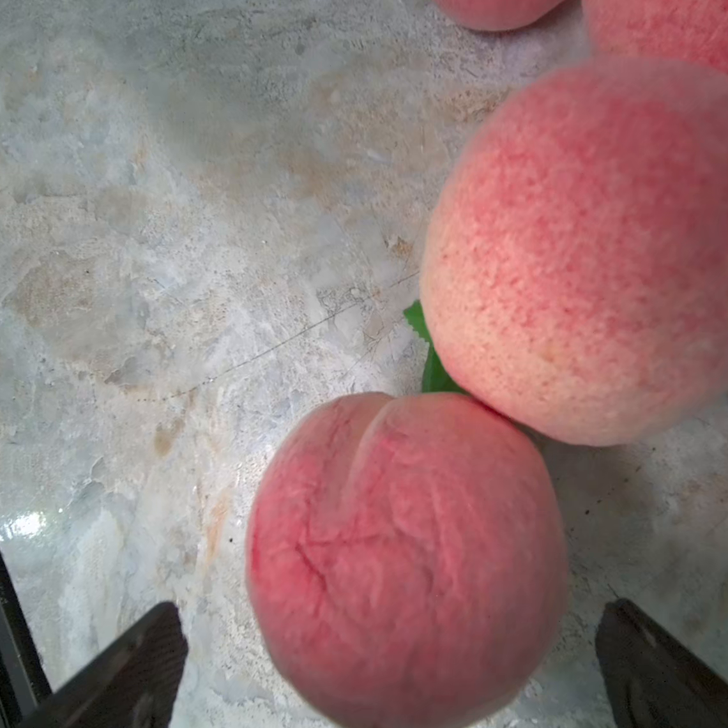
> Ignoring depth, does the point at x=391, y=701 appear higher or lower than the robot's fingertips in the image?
The point at x=391, y=701 is lower in the image.
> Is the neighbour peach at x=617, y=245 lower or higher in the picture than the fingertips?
The neighbour peach at x=617, y=245 is higher in the picture.
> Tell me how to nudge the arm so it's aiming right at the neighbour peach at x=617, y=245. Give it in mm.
Approximately 36 mm right and 75 mm up.
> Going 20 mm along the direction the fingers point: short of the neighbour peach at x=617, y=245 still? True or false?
False.
